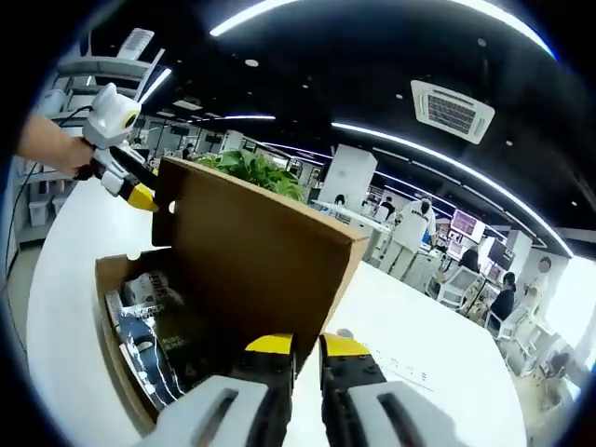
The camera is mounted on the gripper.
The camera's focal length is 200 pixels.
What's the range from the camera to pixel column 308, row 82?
About 7.9 ft from the camera.
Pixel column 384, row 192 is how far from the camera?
19.3 ft, roughly.
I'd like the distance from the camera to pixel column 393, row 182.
Estimated at 18.7 ft.
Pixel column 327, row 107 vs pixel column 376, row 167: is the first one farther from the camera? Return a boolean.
False
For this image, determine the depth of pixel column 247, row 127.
I'd estimate 17.9 ft.
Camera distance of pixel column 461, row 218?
8.1 ft or so.
